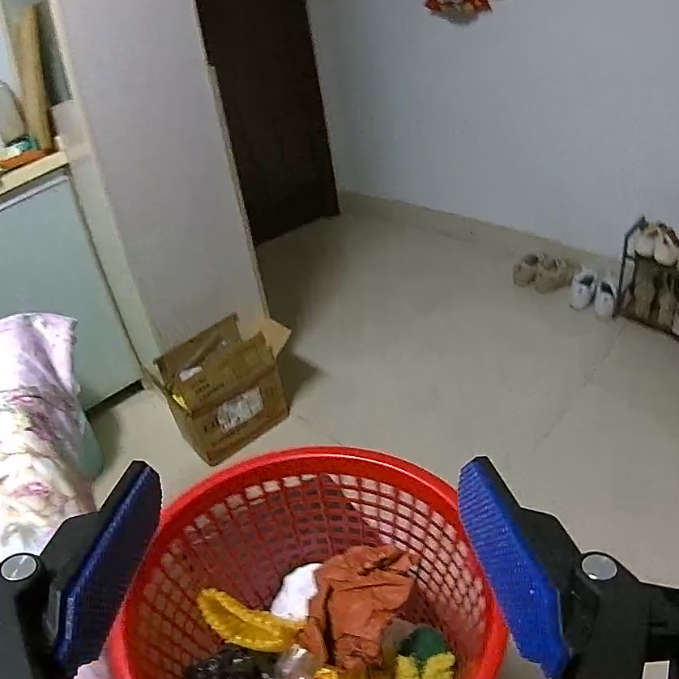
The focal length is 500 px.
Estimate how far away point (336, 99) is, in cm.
219.4
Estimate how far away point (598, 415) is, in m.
1.107
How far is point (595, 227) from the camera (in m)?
1.564
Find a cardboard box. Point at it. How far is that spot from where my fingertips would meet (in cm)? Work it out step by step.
Where the fingertips would meet: pixel (314, 480), depth ≈ 12.9 cm
Cardboard box: pixel (222, 386), depth ≈ 114.5 cm
Ahead = object depth - fingertip depth = 114.5 - 12.9 = 101.6 cm
Right of the fingertips ≈ -20.6 cm
Down from the fingertips ≈ 6.4 cm
Straight-line distance = √(ahead² + right² + down²) = √(101.6² + (-20.6)² + 6.4²) = 103.9 cm
